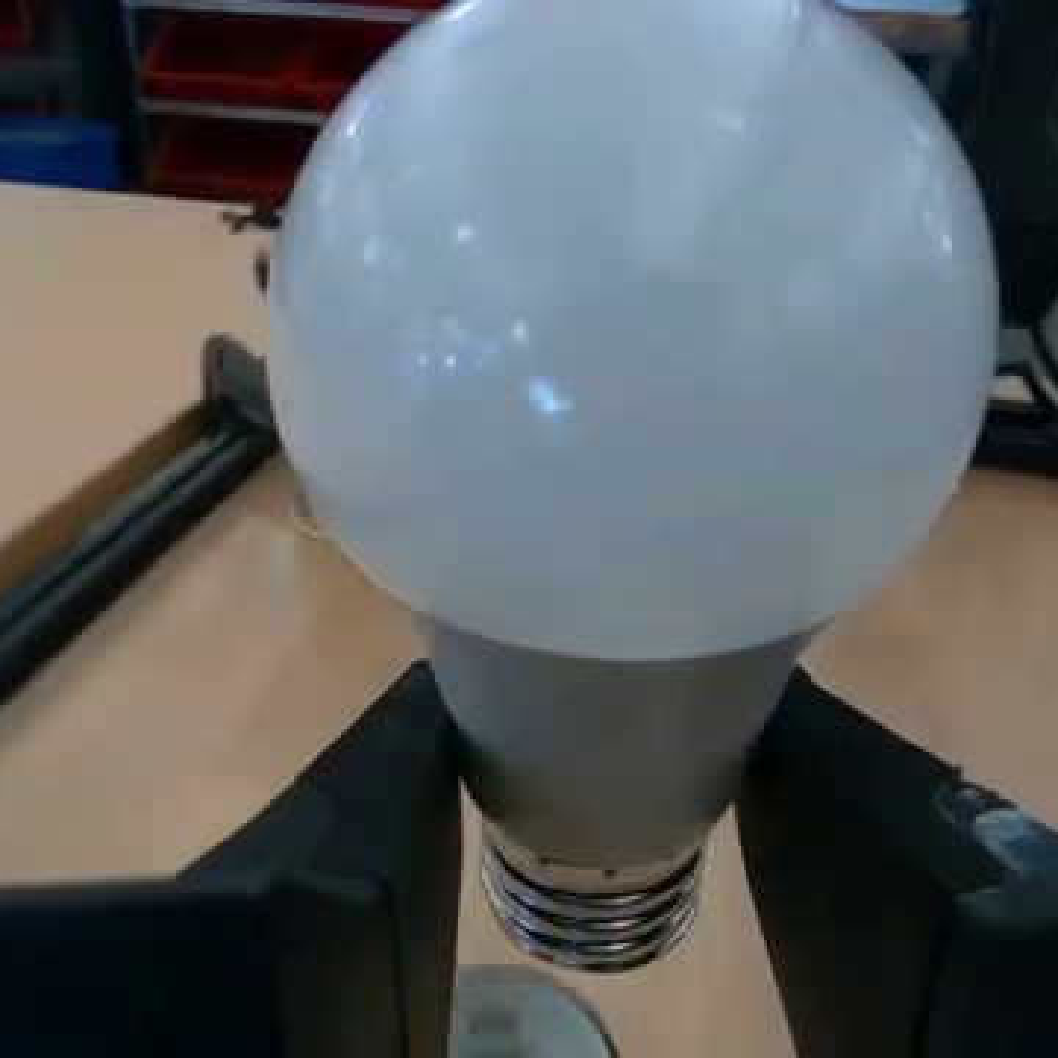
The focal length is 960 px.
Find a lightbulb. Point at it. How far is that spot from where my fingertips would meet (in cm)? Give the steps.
Where the fingertips would meet: pixel (600, 704), depth: about 11.0 cm
Lightbulb: pixel (630, 324), depth: about 5.8 cm
Forward = object depth - fingertip depth = 5.8 - 11.0 = -5.2 cm
Right of the fingertips: about -0.3 cm
Down from the fingertips: about -3.2 cm
Straight-line distance = sqrt(forward^2 + right^2 + down^2) = sqrt((-5.2)^2 + (-0.3)^2 + (-3.2)^2) = 6.1 cm
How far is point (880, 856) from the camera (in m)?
0.068
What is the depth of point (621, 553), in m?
0.062
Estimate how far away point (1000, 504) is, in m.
0.521
